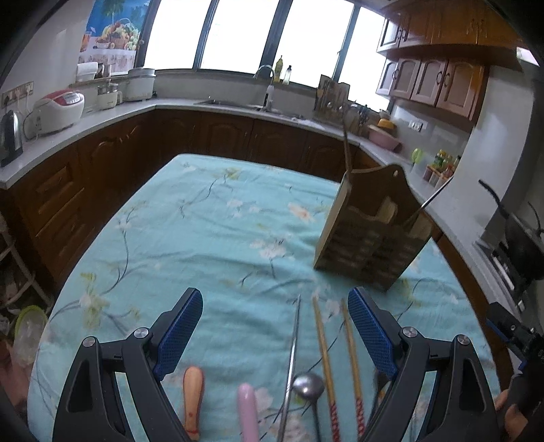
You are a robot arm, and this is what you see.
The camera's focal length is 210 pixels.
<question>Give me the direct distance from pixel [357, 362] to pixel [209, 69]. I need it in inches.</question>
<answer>81.4 in</answer>
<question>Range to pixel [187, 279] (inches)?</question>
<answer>9.4 in</answer>
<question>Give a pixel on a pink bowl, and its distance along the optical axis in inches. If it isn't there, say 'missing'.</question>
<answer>[384, 137], 57.1 in</answer>
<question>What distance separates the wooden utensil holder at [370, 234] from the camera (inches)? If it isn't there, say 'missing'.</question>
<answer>10.3 in</answer>
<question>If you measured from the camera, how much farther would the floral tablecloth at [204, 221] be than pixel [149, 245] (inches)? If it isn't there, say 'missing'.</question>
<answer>3.2 in</answer>
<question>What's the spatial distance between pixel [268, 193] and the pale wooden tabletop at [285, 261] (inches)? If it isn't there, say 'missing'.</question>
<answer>missing</answer>
